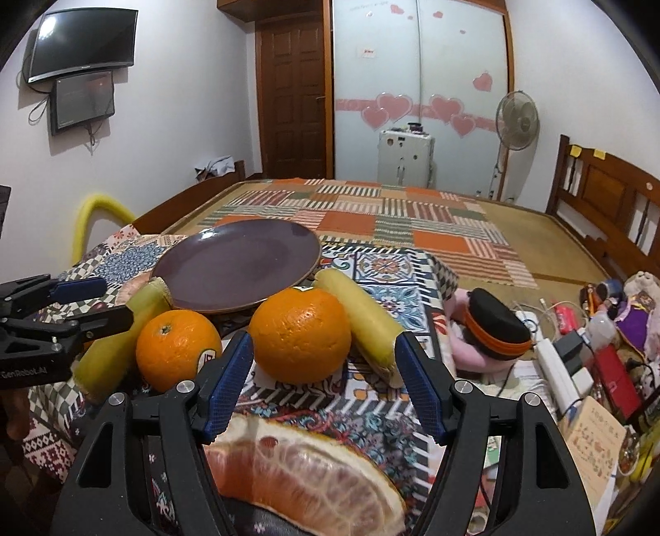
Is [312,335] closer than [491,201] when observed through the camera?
Yes

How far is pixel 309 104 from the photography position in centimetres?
224.2

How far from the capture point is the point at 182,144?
60.62 inches

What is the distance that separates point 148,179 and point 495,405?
1.836 metres

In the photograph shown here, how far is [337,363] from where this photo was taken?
5.80 inches

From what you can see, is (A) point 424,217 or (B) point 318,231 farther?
(A) point 424,217

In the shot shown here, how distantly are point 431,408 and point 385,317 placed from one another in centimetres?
10.3

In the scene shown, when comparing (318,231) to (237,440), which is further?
(318,231)

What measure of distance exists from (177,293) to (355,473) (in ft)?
0.727

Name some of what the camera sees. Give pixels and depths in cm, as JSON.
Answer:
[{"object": "big orange", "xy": [300, 334], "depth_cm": 13.6}]

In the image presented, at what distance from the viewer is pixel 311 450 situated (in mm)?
103

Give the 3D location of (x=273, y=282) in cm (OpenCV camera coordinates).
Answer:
(-4.7, 0.8, 24.0)

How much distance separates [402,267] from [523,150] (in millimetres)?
1881

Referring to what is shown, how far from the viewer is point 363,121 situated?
5.842ft

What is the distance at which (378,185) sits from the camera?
1229 millimetres

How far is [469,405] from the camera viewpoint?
0.200 ft

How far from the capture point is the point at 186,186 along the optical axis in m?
1.706

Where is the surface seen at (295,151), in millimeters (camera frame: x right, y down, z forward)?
(-297, -1341, 2578)
